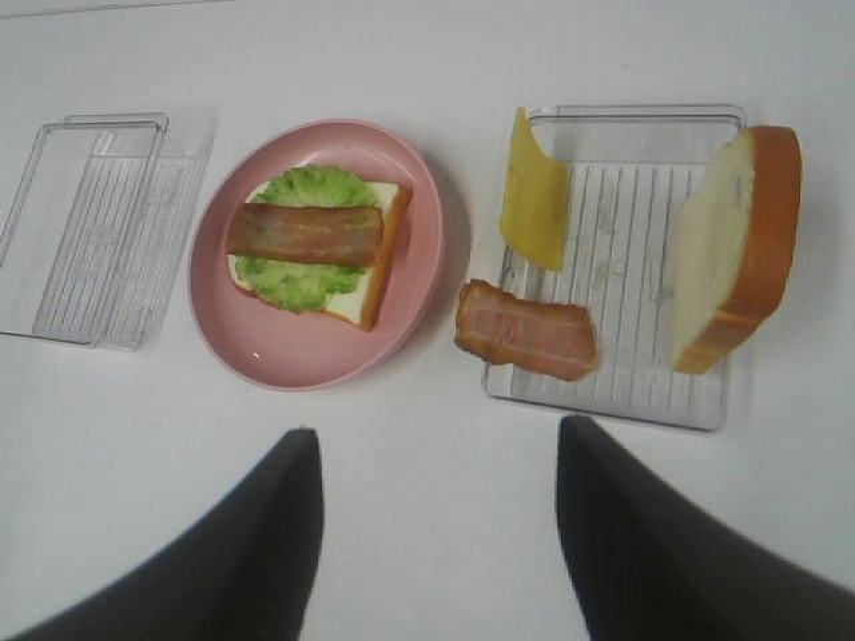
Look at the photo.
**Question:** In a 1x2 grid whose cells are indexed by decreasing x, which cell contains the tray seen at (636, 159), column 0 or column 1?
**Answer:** column 0

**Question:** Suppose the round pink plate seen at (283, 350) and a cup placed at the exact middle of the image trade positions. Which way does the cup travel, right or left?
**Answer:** left

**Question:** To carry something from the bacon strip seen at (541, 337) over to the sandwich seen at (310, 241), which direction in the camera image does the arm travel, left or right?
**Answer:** left

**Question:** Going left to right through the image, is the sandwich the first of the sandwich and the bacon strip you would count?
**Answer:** yes

